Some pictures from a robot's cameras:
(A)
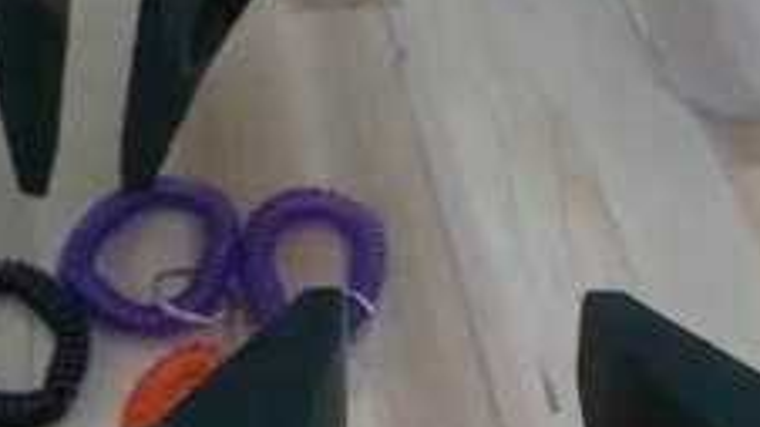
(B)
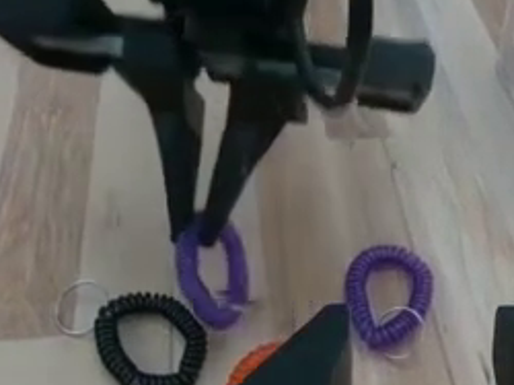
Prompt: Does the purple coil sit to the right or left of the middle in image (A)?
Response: left

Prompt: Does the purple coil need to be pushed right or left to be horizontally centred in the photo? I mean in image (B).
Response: left

